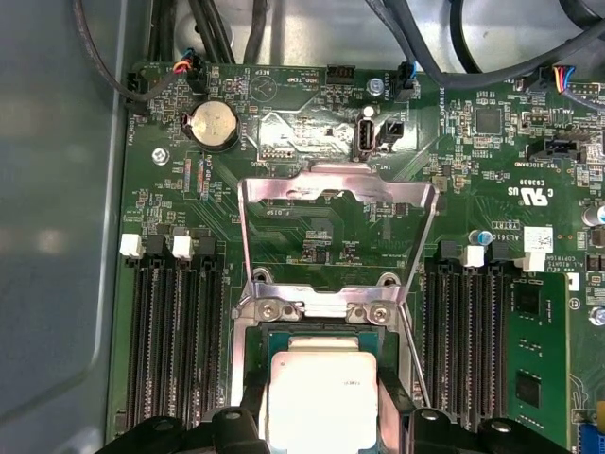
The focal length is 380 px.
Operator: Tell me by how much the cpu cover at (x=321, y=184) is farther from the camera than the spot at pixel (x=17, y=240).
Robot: about 5.3 centimeters
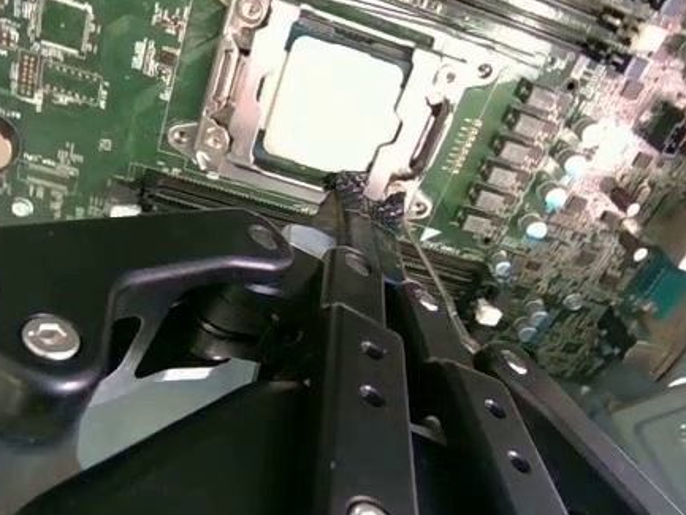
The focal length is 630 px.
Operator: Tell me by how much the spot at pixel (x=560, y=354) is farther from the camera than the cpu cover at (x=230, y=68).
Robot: about 8.5 centimeters
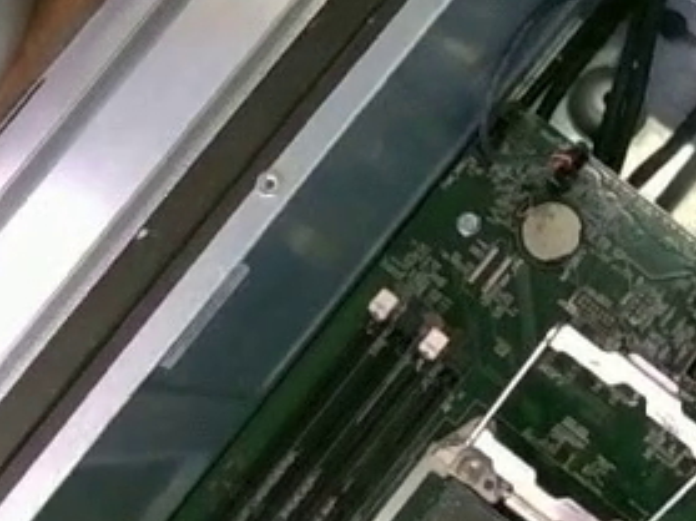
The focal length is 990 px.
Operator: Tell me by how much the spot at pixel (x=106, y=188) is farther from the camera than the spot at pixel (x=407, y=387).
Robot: about 5.3 centimeters
